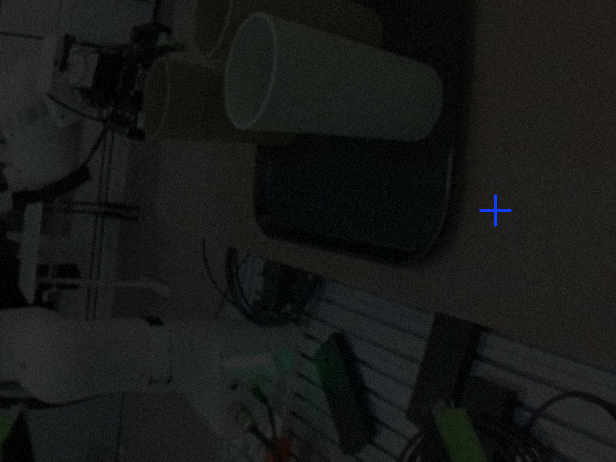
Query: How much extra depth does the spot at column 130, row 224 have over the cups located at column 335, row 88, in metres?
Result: 3.82 meters
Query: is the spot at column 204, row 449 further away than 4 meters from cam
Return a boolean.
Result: false
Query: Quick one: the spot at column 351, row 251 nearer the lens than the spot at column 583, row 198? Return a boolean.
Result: false
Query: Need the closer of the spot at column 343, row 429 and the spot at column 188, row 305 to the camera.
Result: the spot at column 343, row 429
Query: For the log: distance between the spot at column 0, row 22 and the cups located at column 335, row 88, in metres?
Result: 4.16 meters
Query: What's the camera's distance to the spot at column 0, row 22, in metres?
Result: 4.01 meters
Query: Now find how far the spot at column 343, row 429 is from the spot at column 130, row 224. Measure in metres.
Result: 3.63 meters
